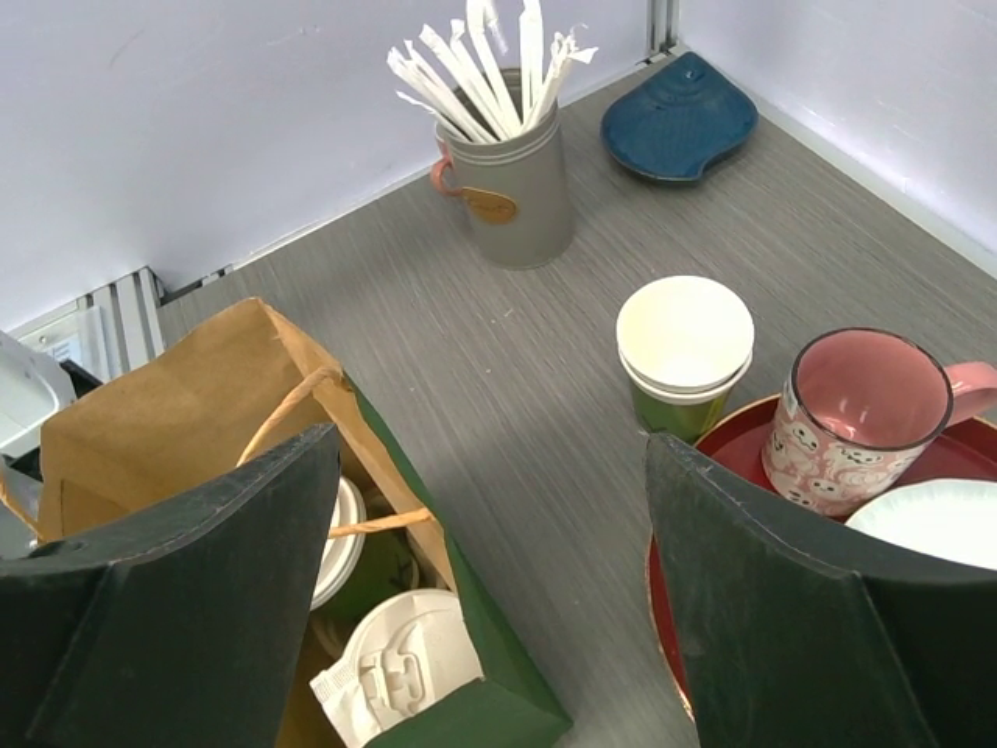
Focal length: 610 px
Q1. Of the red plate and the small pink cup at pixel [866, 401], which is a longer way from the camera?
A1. the red plate

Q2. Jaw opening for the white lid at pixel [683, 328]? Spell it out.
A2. nine centimetres

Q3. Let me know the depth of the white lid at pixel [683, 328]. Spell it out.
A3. forty centimetres

